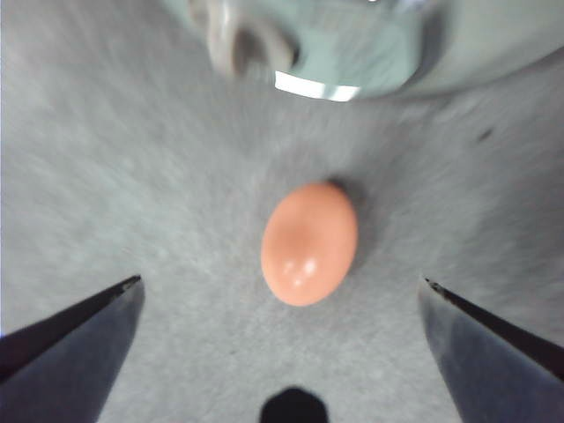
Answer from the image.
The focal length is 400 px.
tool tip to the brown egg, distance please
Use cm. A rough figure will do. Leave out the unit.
4
